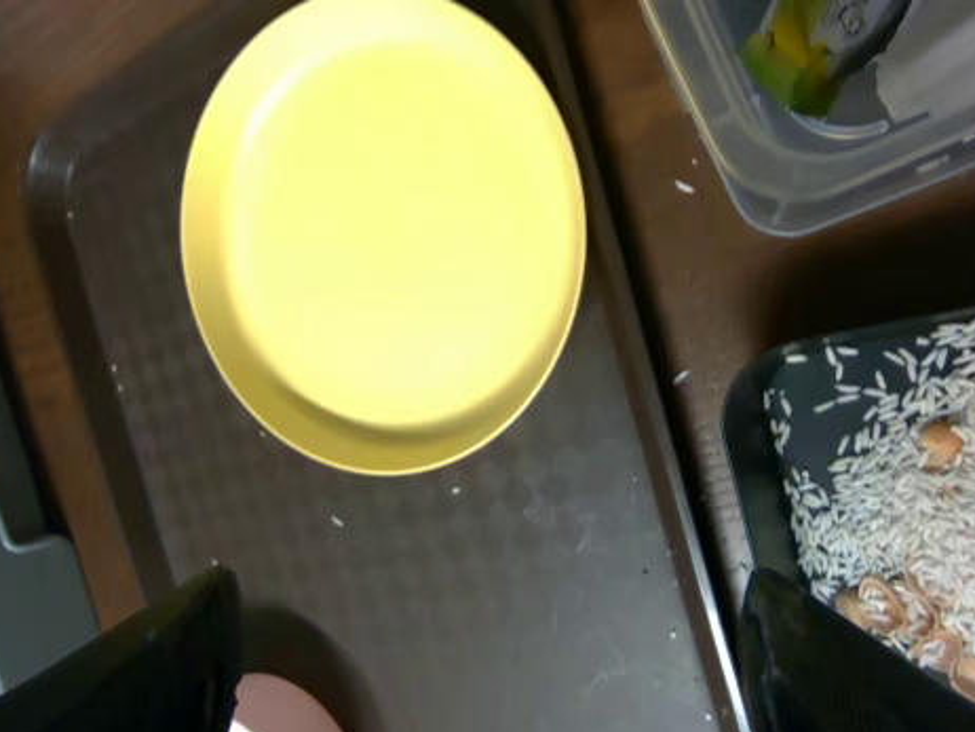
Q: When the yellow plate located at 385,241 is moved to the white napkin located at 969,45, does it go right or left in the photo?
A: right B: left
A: A
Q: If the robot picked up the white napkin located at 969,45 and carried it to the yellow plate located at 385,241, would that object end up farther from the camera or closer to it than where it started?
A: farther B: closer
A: A
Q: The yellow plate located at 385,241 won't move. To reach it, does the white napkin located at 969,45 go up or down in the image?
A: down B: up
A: A
